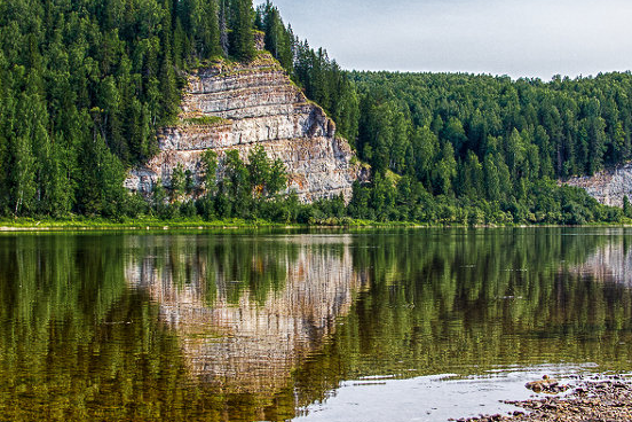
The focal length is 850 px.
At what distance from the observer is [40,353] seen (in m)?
29.0

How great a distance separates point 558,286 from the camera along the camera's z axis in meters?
53.2

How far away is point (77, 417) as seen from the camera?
67.1 feet

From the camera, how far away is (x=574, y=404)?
21018 millimetres

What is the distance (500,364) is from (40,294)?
27.9 m

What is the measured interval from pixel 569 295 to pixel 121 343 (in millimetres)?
27301

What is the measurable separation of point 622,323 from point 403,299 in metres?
12.4

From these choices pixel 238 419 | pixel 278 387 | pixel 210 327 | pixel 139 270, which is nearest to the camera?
pixel 238 419

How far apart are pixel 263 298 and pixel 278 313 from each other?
244 inches

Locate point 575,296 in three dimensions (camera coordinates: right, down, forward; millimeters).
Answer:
(14685, 4862, 47330)

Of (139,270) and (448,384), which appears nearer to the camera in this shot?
(448,384)

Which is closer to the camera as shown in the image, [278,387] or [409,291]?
[278,387]

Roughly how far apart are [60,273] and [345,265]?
23363mm

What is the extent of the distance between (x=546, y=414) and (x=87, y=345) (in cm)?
1721

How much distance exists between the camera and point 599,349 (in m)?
30.3

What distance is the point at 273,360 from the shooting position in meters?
28.3

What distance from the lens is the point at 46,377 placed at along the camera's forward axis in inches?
987

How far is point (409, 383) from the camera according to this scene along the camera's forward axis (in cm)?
2474

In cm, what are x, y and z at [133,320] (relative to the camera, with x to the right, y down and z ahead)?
(-781, 474, 3692)

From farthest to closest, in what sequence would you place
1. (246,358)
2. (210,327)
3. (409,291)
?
1. (409,291)
2. (210,327)
3. (246,358)

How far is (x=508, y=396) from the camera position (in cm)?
2275

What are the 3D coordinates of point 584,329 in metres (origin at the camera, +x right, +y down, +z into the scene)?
(11.21, 4.97, 34.86)
